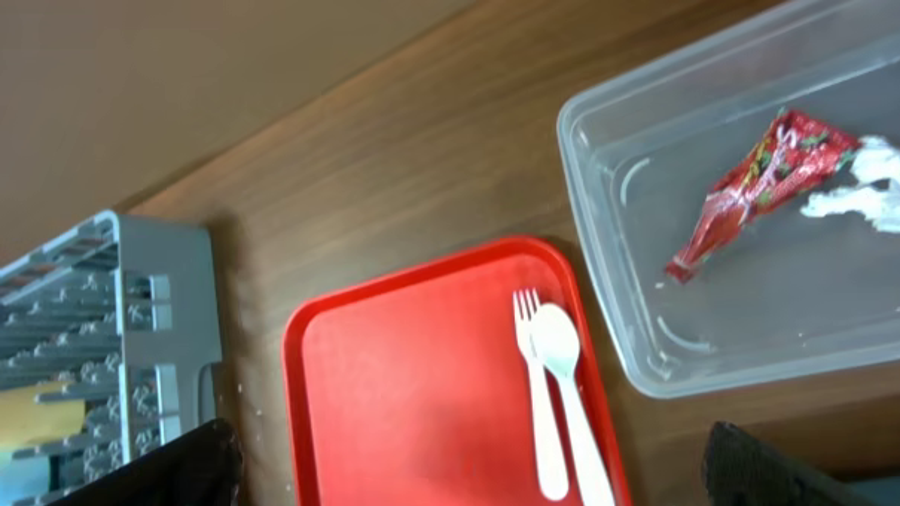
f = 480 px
Image vertical correction to aim the jaws at the red wrapper at (805, 149)	Up
the red wrapper at (805, 149) distance along gripper axis	244mm
the red wrapper at (805, 149) lateral offset from the jaws	Right: 215mm
